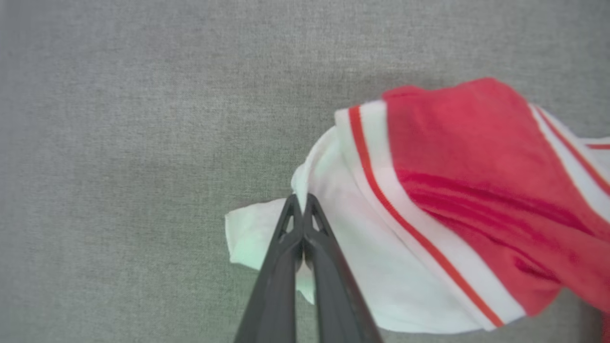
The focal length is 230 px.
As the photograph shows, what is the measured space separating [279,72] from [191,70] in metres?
0.053

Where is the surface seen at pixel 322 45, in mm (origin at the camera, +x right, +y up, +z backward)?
(11, 68, -134)

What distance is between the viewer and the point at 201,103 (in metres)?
0.136

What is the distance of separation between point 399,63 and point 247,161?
10.3 centimetres

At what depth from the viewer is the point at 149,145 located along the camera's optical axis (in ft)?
0.448

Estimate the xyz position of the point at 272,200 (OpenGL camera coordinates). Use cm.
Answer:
(-1.6, -2.0, -12.4)

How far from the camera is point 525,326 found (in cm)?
12.3

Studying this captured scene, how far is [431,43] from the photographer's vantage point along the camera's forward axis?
0.434 ft

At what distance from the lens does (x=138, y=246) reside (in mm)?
135

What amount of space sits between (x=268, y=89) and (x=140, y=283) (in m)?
0.136

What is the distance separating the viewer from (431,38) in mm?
132

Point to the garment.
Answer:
(452, 190)

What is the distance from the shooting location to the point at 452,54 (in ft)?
0.432

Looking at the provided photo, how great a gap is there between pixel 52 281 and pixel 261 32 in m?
0.202

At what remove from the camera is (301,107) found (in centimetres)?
13.2
